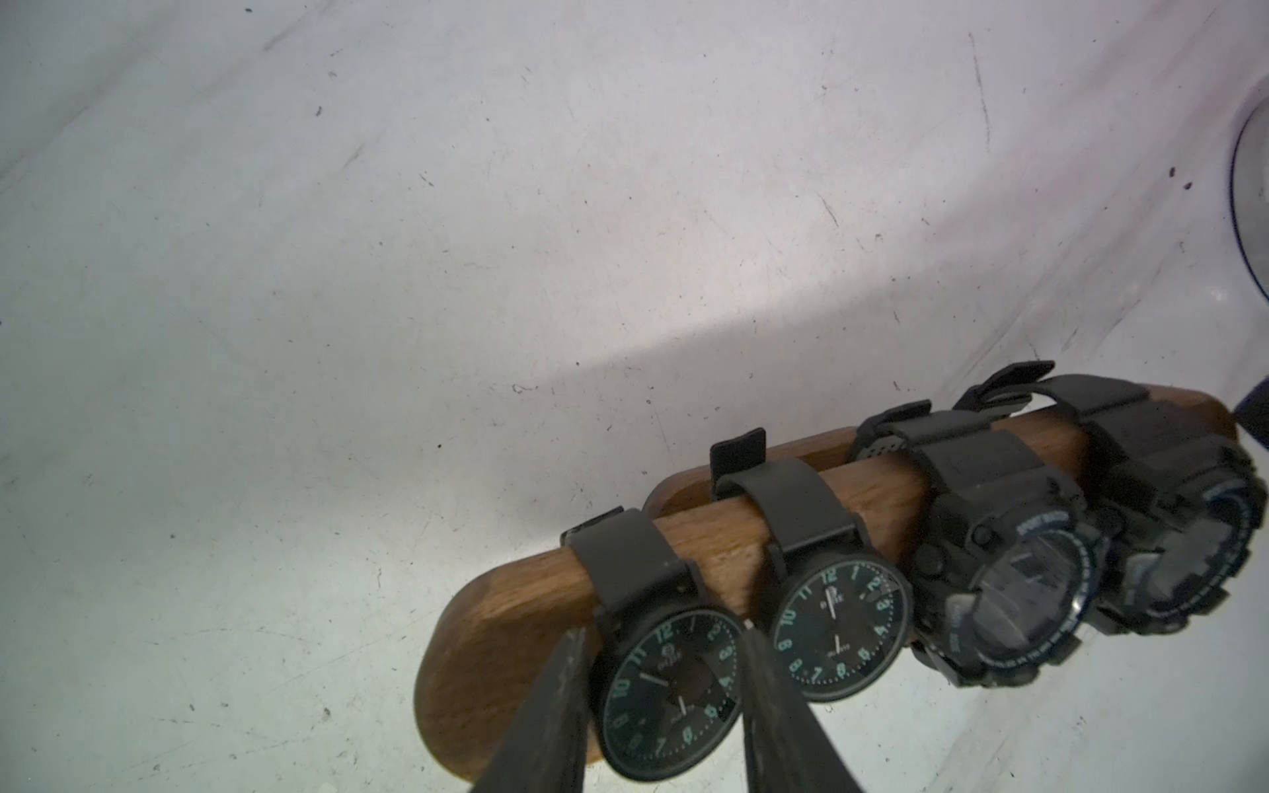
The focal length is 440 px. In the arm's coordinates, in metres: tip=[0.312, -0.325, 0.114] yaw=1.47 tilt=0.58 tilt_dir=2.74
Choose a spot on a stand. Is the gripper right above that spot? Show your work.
Stand: pixel (522, 604)
Spot straight below the gripper: (651, 648)
Gap right in the picture ≈ -0.027 m
Gap up in the picture ≈ 0.008 m
Picture right, in the arm's axes = (cos(yaw), sin(yaw)) = (cos(1.47), sin(1.47)) = (0.101, 0.995)
Picture up, in the arm's axes = (-sin(yaw), cos(yaw)) = (-0.995, 0.101)
Move = gap right * picture right + gap up * picture up = -0.027 * (0.101, 0.995) + 0.008 * (-0.995, 0.101) = (-0.011, -0.026) m
Target = tip + move = (0.312, -0.325) + (-0.011, -0.026) = (0.301, -0.351) m
Distance to move = sqrt((-0.011)^2 + (-0.026)^2) = 0.028 m
Lined up (within 0.02 m)? 0.028 >= 0.02, so no
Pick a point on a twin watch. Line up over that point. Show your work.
Twin watch: pixel (838, 631)
Spot straight below the gripper: (651, 648)
Gap right in the picture ≈ 0.044 m
Gap up in the picture ≈ -0.001 m
Picture right, in the arm's axes = (cos(yaw), sin(yaw)) = (cos(1.47), sin(1.47)) = (0.101, 0.995)
Picture up, in the arm's axes = (-sin(yaw), cos(yaw)) = (-0.995, 0.101)
Move = gap right * picture right + gap up * picture up = 0.044 * (0.101, 0.995) + (-0.001) * (-0.995, 0.101) = (0.005, 0.044) m
Target = tip + move = (0.312, -0.325) + (0.005, 0.044) = (0.317, -0.281) m
Distance to move = sqrt(0.005^2 + 0.044^2) = 0.044 m
Lined up to begin with (within 0.02 m)? 0.044 >= 0.02, so no
